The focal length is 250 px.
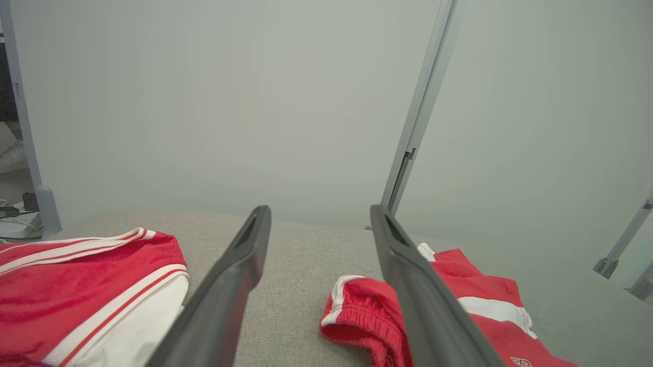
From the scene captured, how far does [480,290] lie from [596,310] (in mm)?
264

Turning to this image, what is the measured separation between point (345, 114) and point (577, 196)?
0.907 meters

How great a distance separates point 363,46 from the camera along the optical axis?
605 mm

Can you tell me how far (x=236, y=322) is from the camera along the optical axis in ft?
0.229

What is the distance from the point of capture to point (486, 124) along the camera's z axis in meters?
0.731

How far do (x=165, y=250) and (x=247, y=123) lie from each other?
1.456 feet

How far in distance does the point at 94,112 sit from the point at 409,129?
81.1 cm

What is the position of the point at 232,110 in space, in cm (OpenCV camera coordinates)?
(-23.8, -20.7, 62.3)

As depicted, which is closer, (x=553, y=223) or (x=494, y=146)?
(x=494, y=146)

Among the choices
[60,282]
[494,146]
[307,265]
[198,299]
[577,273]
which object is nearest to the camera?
[198,299]

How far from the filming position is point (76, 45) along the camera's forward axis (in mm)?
524

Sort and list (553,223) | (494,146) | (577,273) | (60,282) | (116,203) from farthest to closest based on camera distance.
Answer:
(553,223), (494,146), (116,203), (577,273), (60,282)

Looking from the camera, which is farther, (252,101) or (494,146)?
(494,146)

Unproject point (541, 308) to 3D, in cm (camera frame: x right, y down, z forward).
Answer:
(31.5, 17.1, 35.6)

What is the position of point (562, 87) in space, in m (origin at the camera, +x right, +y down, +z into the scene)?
(0.693, -0.310, 0.710)

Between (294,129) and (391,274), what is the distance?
623 mm

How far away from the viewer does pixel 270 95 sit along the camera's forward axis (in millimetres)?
622

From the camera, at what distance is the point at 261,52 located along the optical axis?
0.582 metres

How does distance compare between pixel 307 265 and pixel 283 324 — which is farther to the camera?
pixel 307 265

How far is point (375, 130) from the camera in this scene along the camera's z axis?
2.273ft

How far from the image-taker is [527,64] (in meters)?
0.674

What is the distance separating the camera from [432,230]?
2.819 feet

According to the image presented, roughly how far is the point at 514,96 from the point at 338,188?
0.570 m
